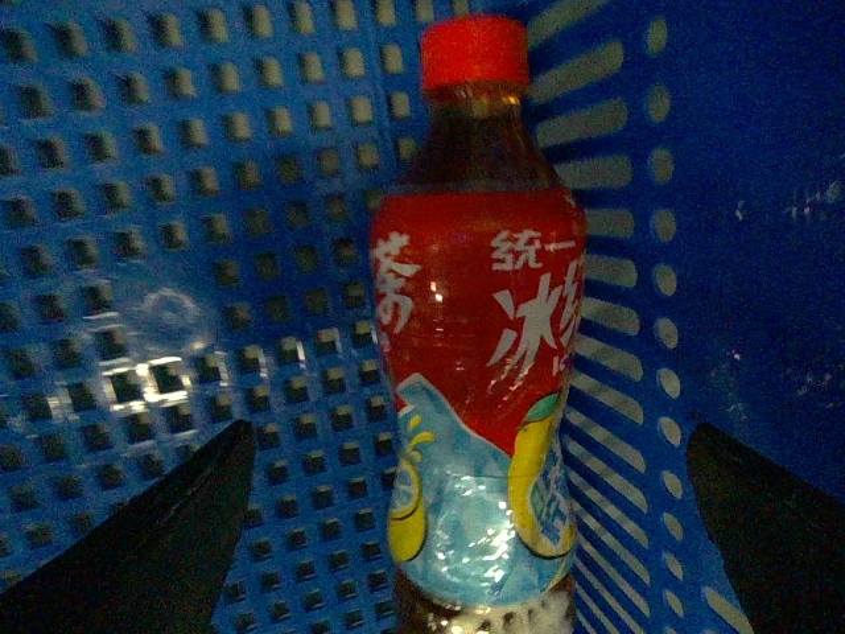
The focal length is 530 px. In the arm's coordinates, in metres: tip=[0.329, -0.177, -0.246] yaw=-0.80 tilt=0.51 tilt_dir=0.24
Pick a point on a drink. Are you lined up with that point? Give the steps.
Drink: pixel (478, 330)
Spot straight below the gripper: (401, 385)
Offset right in the image ≈ 0.016 m
Offset up in the image ≈ 0.016 m
Image right, in the arm's axes = (cos(yaw), sin(yaw)) = (cos(-0.80), sin(-0.80)) = (0.697, -0.717)
Image up, in the arm's axes = (-sin(yaw), cos(yaw)) = (0.717, 0.697)
Move = offset right × image right + offset up × image up = 0.016 × (0.697, -0.717) + 0.016 × (0.717, 0.697) = (0.023, 0.000) m
Goal = tip + move = (0.329, -0.177) + (0.023, 0.000) = (0.352, -0.177) m
Distance to move = √(0.023² + 0.000²) = 0.023 m
Lined up (within 0.02 m)? 0.023 ≥ 0.02, so no
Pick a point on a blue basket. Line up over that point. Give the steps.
Blue basket: pixel (157, 264)
Spot straight below the gripper: (401, 385)
Offset right in the image ≈ -0.070 m
Offset up in the image ≈ 0.032 m
Image right, in the arm's axes = (cos(yaw), sin(yaw)) = (cos(-0.80), sin(-0.80)) = (0.697, -0.717)
Image up, in the arm's axes = (-sin(yaw), cos(yaw)) = (0.717, 0.697)
Move = offset right × image right + offset up × image up = -0.070 × (0.697, -0.717) + 0.032 × (0.717, 0.697) = (-0.026, 0.072) m
Goal = tip + move = (0.329, -0.177) + (-0.026, 0.072) = (0.303, -0.105) m
Distance to move = √((-0.026)² + 0.072²) = 0.077 m
Lined up before moving (within 0.02 m)? 0.077 ≥ 0.02, so no
